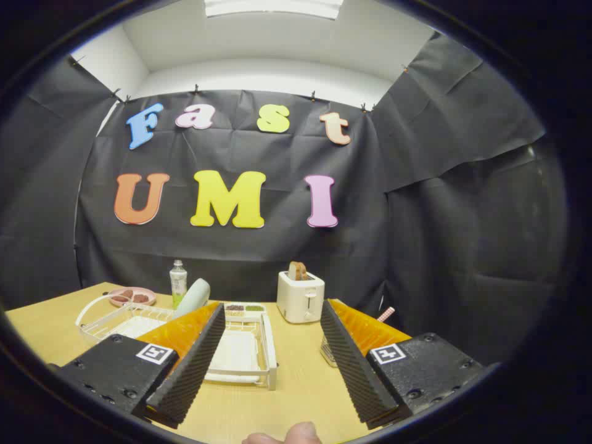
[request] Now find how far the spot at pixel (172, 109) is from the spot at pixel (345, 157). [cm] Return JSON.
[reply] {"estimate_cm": 105.3}
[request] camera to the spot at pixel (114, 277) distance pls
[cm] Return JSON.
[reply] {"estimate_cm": 62.1}
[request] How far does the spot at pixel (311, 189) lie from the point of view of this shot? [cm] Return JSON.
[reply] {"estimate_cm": 97.0}
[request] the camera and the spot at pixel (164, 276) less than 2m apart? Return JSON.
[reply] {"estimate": true}
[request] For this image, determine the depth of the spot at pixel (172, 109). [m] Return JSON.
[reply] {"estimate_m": 0.786}
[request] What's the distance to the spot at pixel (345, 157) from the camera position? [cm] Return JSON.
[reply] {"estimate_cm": 103.1}
